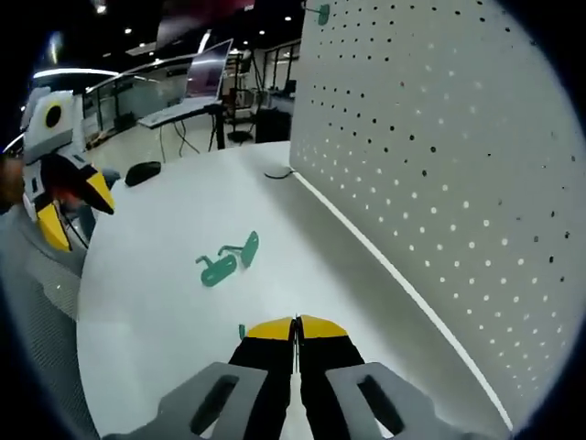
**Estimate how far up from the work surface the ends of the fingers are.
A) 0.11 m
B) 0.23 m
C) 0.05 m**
C)

